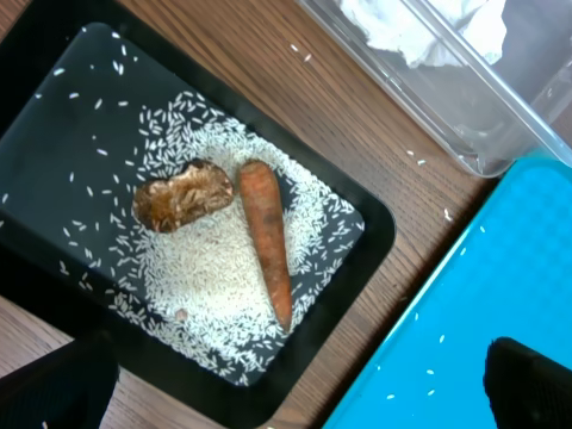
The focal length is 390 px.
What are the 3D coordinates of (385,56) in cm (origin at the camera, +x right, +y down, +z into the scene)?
(7.4, -11.7, 28.3)

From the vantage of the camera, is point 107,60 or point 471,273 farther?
point 471,273

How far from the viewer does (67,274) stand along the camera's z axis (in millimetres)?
280

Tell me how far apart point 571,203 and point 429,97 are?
157 millimetres

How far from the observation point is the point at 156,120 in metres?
0.28

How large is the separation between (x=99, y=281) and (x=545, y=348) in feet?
1.21

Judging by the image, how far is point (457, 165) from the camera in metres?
0.31

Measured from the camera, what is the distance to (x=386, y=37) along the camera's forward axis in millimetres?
270

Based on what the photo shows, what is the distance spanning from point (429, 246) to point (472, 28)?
0.17 m

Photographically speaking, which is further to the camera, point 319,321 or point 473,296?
point 473,296

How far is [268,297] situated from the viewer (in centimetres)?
29.5

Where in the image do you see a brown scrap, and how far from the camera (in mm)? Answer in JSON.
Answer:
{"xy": [184, 196], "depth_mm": 264}

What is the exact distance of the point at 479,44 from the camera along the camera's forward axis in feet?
0.90

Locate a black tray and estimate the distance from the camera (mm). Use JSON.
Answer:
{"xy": [28, 155], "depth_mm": 271}

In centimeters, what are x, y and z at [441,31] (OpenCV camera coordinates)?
(8.0, -9.4, 19.6)

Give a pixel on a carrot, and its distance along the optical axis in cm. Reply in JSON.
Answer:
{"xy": [266, 257], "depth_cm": 27.0}

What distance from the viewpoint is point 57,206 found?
0.904 feet

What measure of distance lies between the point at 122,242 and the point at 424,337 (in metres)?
0.25

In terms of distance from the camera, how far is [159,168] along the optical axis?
0.918ft
